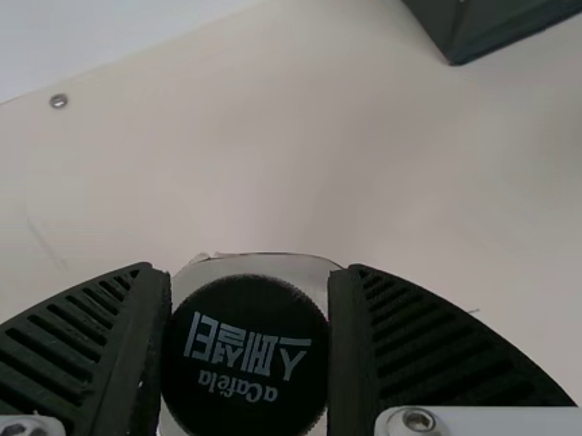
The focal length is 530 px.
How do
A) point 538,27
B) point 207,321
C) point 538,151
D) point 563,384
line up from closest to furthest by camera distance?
point 207,321
point 563,384
point 538,151
point 538,27

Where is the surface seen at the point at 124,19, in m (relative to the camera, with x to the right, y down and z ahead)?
(-0.131, -0.157, 0.416)

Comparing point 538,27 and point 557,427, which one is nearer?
point 557,427

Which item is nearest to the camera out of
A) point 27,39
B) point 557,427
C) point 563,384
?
point 557,427

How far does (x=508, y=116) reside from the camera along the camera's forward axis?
44.1 centimetres

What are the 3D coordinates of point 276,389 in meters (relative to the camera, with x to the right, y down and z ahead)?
(-0.003, 0.035, 0.106)

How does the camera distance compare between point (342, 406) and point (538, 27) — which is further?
point (538, 27)

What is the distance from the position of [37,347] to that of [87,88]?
388 millimetres

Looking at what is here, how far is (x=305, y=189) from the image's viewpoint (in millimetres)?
410

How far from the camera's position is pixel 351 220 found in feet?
1.32

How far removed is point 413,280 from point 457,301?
0.03 metres

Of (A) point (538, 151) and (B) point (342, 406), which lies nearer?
(B) point (342, 406)

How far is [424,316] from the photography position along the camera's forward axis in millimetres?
102

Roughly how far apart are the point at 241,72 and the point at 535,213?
26.4 cm

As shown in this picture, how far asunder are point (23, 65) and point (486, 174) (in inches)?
14.67

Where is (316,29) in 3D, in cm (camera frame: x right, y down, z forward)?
(2.3, -16.6, 46.7)

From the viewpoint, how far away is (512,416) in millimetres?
70

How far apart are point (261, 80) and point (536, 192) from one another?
0.789 ft

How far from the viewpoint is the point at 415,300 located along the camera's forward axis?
107 mm

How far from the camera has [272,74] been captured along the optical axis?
0.45 m

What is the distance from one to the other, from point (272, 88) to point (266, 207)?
108mm

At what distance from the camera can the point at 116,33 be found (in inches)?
16.68

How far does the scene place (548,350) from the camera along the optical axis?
14.55 inches
